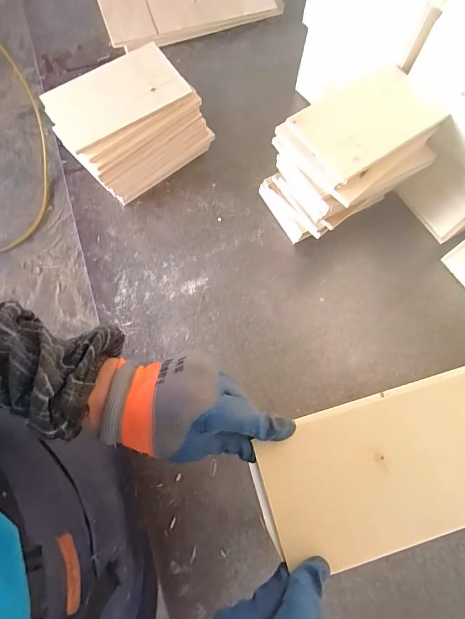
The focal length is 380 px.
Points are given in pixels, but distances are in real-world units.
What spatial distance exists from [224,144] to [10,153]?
4.304ft

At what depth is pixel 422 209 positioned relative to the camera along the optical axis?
62.5 centimetres

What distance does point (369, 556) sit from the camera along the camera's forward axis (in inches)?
12.09

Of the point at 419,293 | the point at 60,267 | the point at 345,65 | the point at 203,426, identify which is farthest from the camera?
the point at 60,267

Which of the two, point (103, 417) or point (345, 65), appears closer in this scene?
point (103, 417)

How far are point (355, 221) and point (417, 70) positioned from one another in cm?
22.3

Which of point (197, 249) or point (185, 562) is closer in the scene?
point (185, 562)

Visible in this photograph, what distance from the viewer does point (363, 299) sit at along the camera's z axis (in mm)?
598

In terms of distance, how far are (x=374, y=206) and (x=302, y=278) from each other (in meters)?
0.191

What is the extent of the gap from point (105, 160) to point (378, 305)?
0.457m

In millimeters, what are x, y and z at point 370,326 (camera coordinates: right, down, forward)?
(212, 26, 584)

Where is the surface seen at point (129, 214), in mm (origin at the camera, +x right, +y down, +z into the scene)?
(-178, -164, 644)

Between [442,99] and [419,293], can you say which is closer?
[442,99]

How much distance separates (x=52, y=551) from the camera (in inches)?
12.93

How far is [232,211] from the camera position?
646 mm

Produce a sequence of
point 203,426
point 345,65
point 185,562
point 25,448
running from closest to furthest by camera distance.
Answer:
point 203,426
point 25,448
point 185,562
point 345,65

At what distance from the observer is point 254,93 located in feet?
2.356

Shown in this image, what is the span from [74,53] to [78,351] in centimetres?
70.0

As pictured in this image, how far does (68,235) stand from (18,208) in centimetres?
20.2

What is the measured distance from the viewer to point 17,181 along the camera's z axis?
1516 mm

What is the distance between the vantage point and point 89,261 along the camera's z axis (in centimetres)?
61.8

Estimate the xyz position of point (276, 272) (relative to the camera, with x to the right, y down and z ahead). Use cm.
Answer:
(7.0, -6.0, 60.3)

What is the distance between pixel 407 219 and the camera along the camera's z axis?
0.652 metres
